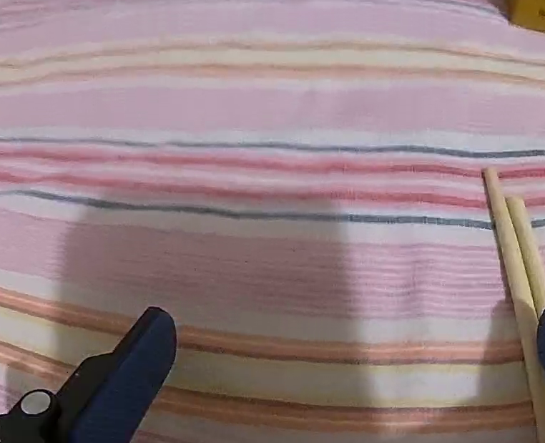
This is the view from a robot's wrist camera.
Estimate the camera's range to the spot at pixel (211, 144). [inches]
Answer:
Approx. 6.5 inches.
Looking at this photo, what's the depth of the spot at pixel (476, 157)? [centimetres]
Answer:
Approx. 14.6 centimetres.
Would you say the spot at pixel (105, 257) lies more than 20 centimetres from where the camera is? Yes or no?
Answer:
No.
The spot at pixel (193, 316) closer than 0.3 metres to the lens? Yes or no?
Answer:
Yes.
